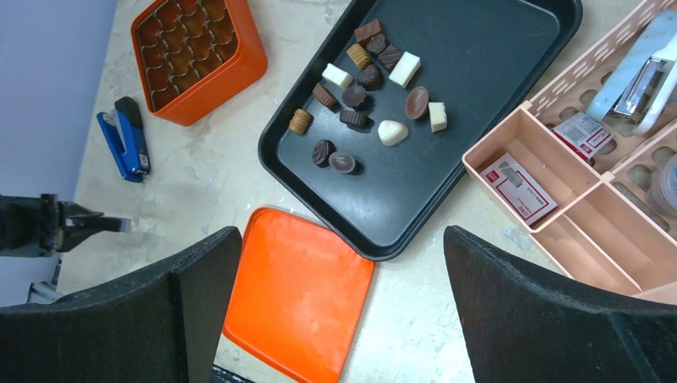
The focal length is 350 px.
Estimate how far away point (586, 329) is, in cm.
6.2
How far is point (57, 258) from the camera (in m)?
0.69
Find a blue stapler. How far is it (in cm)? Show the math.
Location: (120, 123)
Opposite edges: (110, 148), (143, 135)
Apparent span = √((143 − 110)² + (148 − 135)²) = 35 px
Actual span ≈ 5.7 cm
Distance = focal length × actual span ÷ apparent span = 350 × 5.7 ÷ 35 = 57.0 cm
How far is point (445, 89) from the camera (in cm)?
39.4
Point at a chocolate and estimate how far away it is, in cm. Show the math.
Location: (417, 100)
Opposite edges: (414, 118), (419, 86)
Apparent span = √((419 − 414)² + (118 − 86)²) = 32 px
Actual span ≈ 3.6 cm
Distance = focal length × actual span ÷ apparent span = 350 × 3.6 ÷ 32 = 39.4 cm
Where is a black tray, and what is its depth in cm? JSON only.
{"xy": [487, 43], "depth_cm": 38.2}
